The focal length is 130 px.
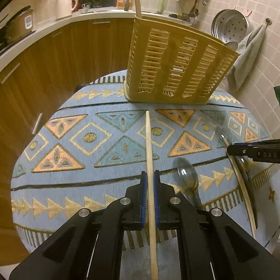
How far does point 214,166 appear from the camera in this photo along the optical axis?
0.634 ft

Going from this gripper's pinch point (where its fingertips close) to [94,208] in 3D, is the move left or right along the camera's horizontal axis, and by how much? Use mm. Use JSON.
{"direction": "left", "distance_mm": 67}

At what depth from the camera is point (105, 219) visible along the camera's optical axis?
0.063 meters

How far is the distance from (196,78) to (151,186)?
0.652 feet

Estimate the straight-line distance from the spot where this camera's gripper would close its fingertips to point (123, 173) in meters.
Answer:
0.051

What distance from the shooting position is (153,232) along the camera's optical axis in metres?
0.090

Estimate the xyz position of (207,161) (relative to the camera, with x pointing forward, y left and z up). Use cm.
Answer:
(19.6, -11.1, -3.6)

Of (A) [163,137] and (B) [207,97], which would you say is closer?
(A) [163,137]

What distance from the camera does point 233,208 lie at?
0.514ft

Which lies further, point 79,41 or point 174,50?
point 79,41

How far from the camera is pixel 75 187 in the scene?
14.9cm

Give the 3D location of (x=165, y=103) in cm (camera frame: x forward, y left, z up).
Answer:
(24.8, -5.0, 7.2)

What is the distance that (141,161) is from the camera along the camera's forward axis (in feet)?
0.594

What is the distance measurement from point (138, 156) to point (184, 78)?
152mm

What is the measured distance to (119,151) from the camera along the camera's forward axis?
18.4 centimetres

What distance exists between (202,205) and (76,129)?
219 millimetres

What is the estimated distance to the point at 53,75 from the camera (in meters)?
0.682

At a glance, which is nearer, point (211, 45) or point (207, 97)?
point (211, 45)

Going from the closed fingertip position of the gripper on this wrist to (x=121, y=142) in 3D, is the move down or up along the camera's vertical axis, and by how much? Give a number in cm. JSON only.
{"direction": "up", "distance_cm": 3.4}

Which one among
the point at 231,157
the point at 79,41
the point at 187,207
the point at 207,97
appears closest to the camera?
the point at 187,207

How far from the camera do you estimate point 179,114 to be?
9.42 inches

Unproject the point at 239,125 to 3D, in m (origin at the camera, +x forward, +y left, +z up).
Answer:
(0.265, -0.252, 0.040)

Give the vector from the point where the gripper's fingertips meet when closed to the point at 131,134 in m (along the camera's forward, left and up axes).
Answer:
(0.072, 0.023, 0.046)

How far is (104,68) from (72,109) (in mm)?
1134

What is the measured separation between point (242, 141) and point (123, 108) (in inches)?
10.75

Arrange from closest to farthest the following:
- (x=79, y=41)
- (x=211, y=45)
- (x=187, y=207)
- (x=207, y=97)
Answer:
(x=187, y=207) < (x=211, y=45) < (x=207, y=97) < (x=79, y=41)

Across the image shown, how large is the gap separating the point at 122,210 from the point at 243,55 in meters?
0.667
